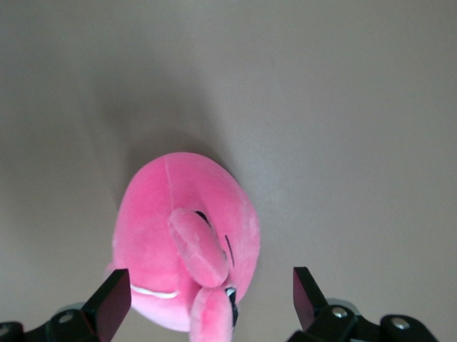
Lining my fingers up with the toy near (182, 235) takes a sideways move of 2.4 cm to the left.
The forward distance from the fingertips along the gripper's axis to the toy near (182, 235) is 4.1 cm.
